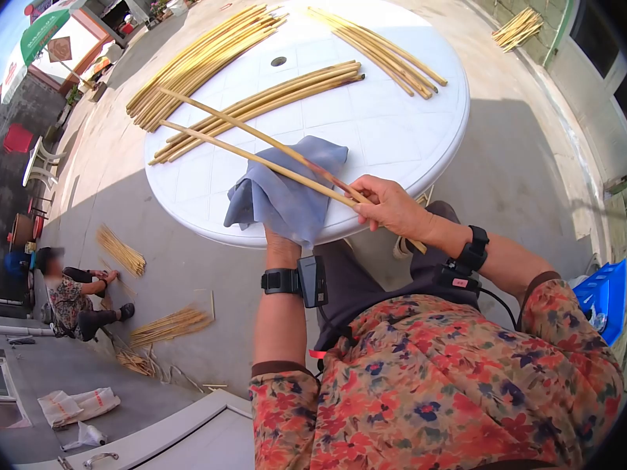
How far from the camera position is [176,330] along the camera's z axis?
4.008ft

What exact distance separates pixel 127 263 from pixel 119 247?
18.9cm

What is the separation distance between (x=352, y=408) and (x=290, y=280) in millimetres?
195

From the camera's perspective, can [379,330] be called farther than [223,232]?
No

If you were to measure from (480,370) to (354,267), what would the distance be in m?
0.47

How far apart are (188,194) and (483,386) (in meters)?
0.57

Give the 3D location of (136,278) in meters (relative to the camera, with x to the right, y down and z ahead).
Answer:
(-1.263, 0.322, 1.375)

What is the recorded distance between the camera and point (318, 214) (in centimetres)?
37.3

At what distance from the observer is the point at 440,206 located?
0.57 metres

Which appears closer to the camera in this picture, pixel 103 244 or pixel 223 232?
pixel 223 232

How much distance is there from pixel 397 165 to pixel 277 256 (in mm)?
249

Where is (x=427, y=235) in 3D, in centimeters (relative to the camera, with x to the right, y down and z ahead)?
(14.6, 0.1, 28.4)

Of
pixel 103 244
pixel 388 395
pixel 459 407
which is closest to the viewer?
pixel 459 407

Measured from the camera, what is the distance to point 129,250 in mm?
1416

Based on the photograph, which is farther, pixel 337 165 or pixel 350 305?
pixel 350 305

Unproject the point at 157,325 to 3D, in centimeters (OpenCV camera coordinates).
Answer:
(-103.2, 61.3, 127.8)

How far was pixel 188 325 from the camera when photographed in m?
1.20

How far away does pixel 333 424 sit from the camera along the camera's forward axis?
0.19 m

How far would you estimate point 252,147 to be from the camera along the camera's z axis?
1.475 feet

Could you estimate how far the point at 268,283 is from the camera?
13.24 inches

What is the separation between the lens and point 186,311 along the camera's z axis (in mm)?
1221

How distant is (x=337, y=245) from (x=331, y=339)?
10.61 inches

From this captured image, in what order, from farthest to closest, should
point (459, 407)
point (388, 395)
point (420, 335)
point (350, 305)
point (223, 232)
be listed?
point (350, 305) → point (223, 232) → point (420, 335) → point (388, 395) → point (459, 407)
